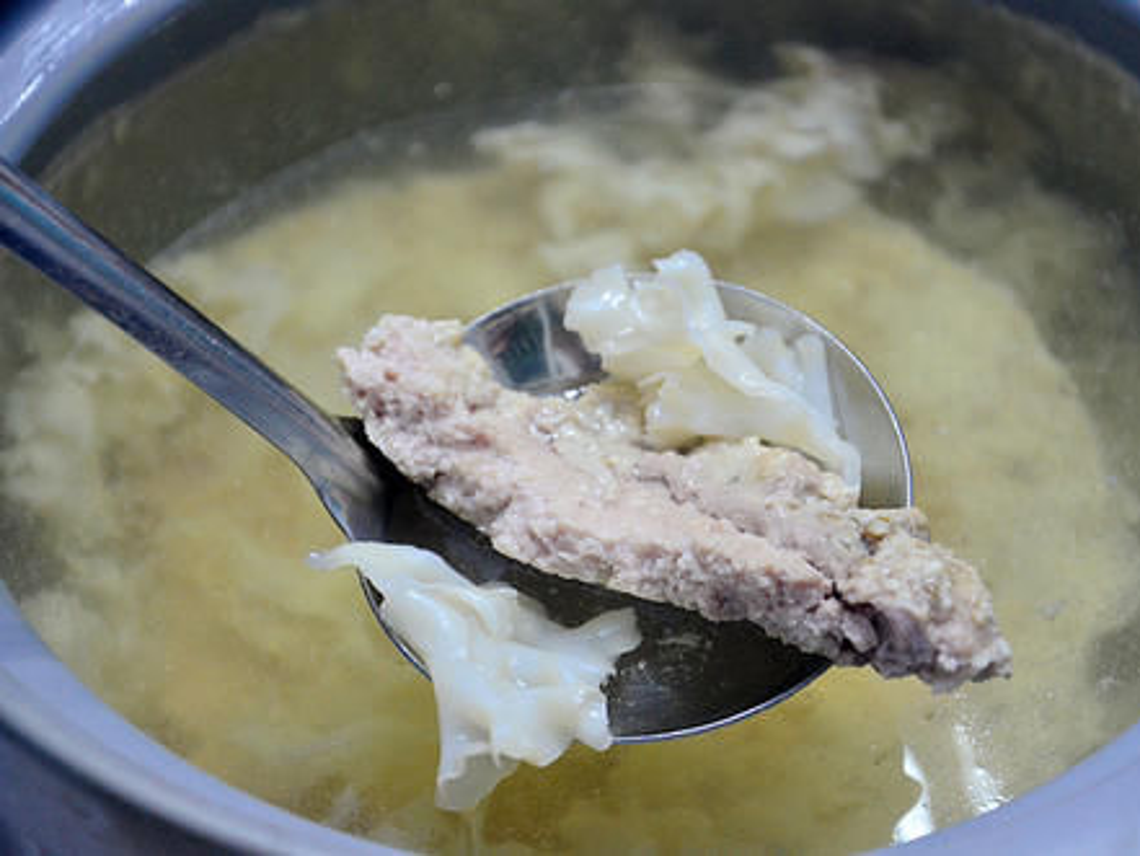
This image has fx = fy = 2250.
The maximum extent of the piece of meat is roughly ninety millimetres.
